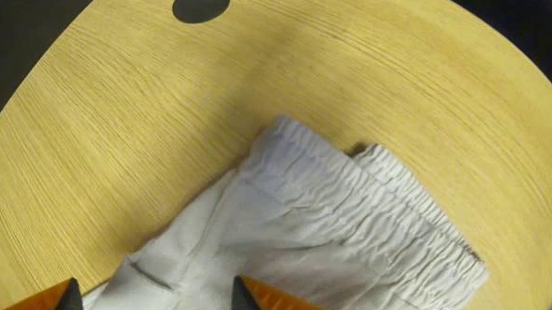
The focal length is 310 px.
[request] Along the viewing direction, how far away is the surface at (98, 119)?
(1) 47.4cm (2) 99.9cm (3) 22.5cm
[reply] (3) 22.5cm
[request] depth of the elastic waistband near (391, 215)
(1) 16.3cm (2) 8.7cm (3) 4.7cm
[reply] (1) 16.3cm
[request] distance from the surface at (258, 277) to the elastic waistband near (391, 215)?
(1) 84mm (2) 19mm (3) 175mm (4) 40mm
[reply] (1) 84mm
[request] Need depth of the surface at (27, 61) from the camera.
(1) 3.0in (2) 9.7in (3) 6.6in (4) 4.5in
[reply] (2) 9.7in
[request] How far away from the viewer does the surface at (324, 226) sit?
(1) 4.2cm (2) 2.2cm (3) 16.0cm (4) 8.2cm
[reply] (3) 16.0cm
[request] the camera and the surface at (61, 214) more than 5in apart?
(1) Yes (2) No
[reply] (1) Yes
